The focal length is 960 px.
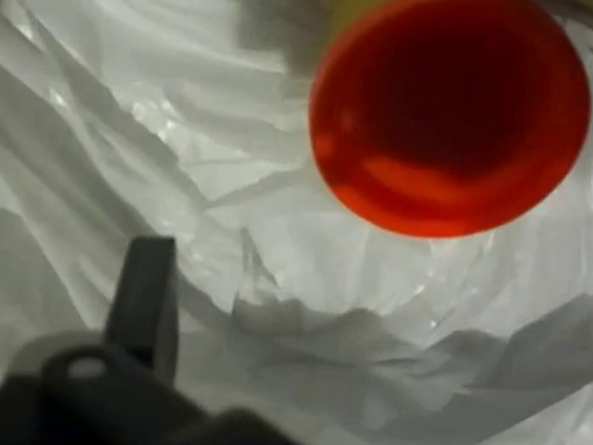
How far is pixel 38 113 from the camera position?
0.698 feet

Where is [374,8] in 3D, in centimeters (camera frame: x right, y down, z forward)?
(1.4, -3.8, 17.0)

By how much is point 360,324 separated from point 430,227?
84 mm

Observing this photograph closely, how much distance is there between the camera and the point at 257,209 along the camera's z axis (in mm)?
246

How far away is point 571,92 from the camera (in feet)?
0.560

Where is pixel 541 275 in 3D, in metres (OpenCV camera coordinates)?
(0.065, 0.014, 0.264)

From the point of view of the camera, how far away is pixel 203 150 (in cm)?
23.6

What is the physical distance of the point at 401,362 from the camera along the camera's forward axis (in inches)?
10.50

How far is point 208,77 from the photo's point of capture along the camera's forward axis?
22.5 centimetres

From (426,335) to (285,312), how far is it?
0.130 feet

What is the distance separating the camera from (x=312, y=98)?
0.173 m

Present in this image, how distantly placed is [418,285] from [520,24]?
0.361 ft

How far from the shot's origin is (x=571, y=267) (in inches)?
10.38

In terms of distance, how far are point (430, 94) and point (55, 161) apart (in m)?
0.090

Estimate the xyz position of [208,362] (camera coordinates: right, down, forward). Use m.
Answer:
(-0.023, 0.036, 0.255)

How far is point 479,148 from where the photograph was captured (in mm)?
180
